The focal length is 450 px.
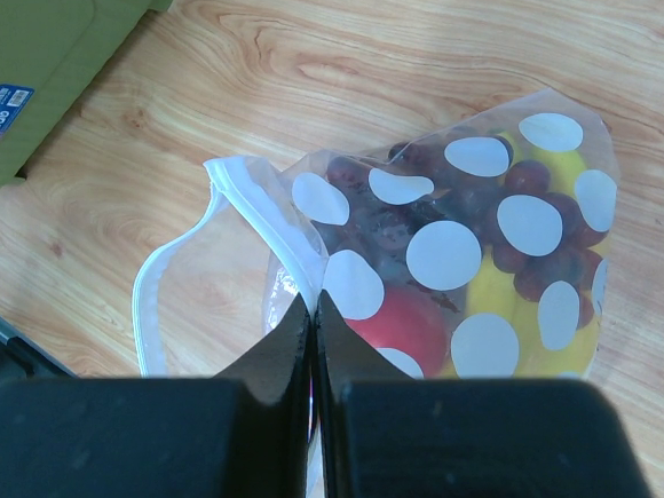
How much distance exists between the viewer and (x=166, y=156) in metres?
0.38

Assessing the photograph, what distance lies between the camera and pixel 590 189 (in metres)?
0.21

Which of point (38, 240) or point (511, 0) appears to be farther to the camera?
point (38, 240)

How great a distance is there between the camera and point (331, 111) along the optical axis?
0.32 meters

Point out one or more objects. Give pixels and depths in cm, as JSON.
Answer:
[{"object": "red round fruit", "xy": [409, 327], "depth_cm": 17.3}]

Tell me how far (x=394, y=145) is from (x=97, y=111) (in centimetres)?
28.7

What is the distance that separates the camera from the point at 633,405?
0.27 m

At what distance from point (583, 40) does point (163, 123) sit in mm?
314

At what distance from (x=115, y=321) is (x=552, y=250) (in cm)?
38.8

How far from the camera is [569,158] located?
0.21 meters

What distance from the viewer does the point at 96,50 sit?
34.1 cm

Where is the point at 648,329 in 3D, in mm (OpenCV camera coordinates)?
(182, 46, 258)

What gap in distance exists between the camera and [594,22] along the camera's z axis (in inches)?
9.85

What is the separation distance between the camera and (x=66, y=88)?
359 millimetres

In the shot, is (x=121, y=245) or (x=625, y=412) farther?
(x=121, y=245)

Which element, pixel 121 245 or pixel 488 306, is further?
pixel 121 245

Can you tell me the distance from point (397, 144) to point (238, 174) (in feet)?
0.58

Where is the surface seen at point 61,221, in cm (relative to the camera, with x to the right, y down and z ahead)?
(-27.5, -2.8, 43.8)
